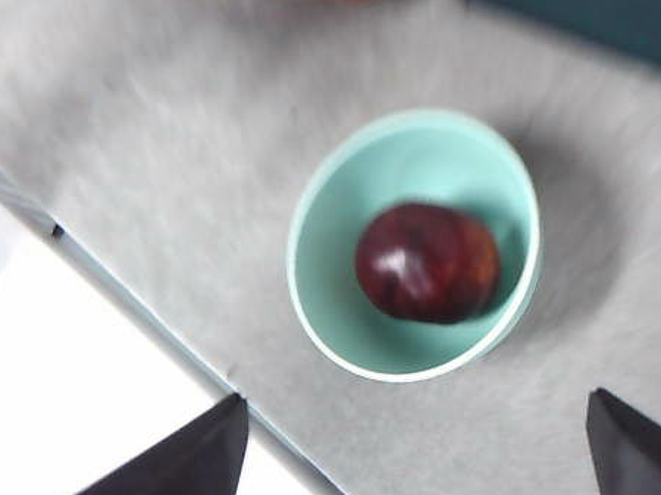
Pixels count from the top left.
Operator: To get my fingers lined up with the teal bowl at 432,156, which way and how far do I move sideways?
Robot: right by 7 mm
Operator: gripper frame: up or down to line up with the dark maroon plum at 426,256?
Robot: down
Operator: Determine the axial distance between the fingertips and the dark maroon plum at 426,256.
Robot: 151 mm
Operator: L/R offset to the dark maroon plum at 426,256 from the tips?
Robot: right by 3 mm
